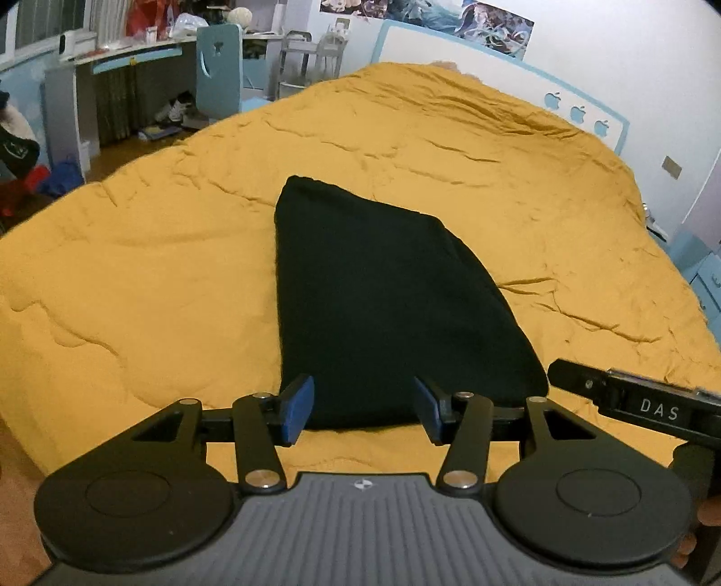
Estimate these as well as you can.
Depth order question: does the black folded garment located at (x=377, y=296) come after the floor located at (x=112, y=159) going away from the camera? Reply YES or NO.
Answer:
NO
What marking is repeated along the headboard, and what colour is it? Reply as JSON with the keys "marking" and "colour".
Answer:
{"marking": "apple shape", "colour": "blue"}
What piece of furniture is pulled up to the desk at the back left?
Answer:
A light blue chair
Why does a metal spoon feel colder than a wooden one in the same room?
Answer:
Metal conducts heat away from your hand faster than wood does.
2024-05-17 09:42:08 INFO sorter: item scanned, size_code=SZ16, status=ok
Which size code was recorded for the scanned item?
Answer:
SZ16
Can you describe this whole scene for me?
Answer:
This is a bedroom with a bed under a yellow cover and a dark piece of cloth laid on top of it. A black two-fingered gripper reaches in from the bottom, and a hand is partly visible at the right. Behind the bed are a cluttered desk, a chair and some posters on a pale wall.
